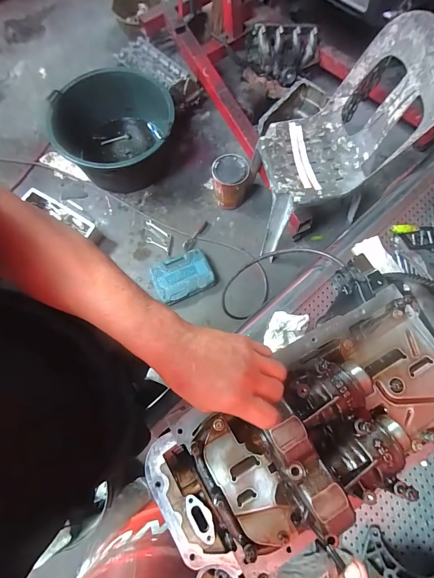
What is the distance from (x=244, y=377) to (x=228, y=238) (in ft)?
4.392

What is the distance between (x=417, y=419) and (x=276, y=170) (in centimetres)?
100.6

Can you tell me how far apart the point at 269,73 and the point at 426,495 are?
7.239 feet

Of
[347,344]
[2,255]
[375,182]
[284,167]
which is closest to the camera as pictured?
[2,255]

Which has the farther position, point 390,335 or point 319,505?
point 390,335

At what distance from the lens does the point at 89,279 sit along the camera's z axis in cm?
28.9

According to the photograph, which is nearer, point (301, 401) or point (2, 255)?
point (2, 255)

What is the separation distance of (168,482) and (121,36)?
2.486 metres

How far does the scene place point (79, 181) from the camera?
5.576 ft

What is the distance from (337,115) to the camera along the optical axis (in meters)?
1.243

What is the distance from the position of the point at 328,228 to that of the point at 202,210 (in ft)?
2.121

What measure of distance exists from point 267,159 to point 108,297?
108.3 cm

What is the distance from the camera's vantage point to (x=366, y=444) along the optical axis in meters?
0.342

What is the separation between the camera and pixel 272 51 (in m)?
1.797

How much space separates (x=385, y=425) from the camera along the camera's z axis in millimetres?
361

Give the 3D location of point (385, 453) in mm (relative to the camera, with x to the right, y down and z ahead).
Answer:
(190, 186, 334)

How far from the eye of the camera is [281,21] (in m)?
1.606

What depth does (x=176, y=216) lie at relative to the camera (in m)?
1.628

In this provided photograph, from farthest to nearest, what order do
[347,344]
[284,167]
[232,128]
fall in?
[232,128] > [284,167] > [347,344]

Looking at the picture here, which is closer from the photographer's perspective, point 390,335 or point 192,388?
point 192,388

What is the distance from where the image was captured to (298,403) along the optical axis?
369mm

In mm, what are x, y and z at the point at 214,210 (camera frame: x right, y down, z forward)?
(-16, -402, 1618)

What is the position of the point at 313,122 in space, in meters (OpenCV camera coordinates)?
(0.384, -0.657, 1.256)
